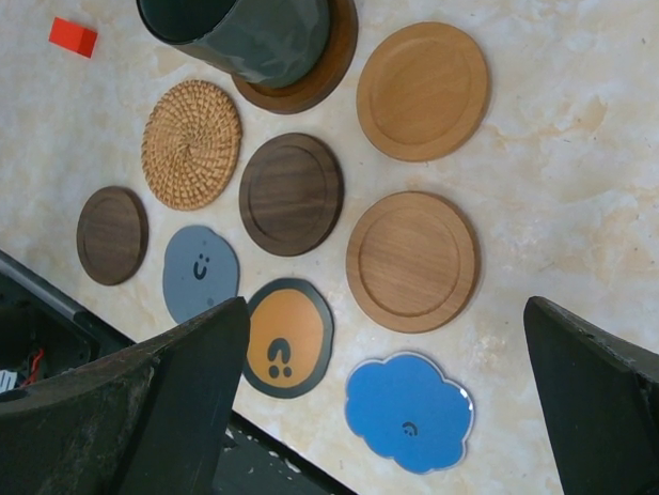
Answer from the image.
> How wide is the blue cloud-shaped coaster at column 409, row 408 from the gripper's point of view in centimeters? Answer in a sentence.
The blue cloud-shaped coaster at column 409, row 408 has a width of 8.6 centimeters.
> What depth would a depth sensor at the camera report for the large dark wooden coaster at column 293, row 190 in centimeters? Answer in a sentence.
The z-distance from the camera to the large dark wooden coaster at column 293, row 190 is 33.3 centimeters.
> Could you check which is nearer to the camera, the blue cloud-shaped coaster at column 409, row 408 or the woven rattan coaster at column 192, row 132? Answer in a sentence.
Out of the blue cloud-shaped coaster at column 409, row 408 and the woven rattan coaster at column 192, row 132, closest to the camera is the blue cloud-shaped coaster.
